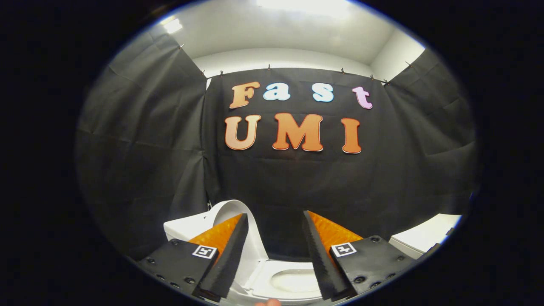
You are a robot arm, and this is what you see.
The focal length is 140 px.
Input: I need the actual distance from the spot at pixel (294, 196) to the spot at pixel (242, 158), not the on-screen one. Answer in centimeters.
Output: 56.1 cm
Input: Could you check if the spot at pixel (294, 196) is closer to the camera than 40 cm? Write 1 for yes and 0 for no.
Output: 0
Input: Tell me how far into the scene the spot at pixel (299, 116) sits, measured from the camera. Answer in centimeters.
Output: Looks like 110.2 cm.
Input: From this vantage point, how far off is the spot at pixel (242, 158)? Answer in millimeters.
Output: About 1150 mm from the camera.
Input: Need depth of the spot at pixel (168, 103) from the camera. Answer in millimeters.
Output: Somewhere near 804 mm.
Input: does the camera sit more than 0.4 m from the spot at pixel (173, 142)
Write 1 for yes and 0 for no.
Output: 1
